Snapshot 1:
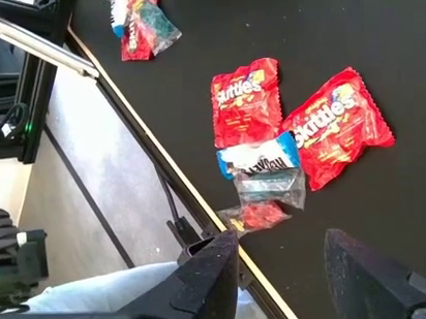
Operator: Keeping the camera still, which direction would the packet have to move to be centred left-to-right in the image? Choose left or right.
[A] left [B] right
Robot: [A] left
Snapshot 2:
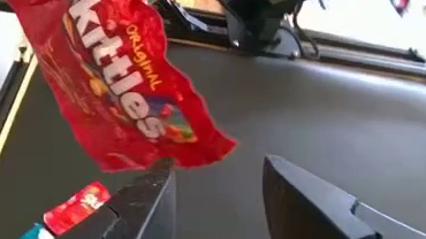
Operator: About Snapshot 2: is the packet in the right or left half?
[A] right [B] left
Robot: [B] left
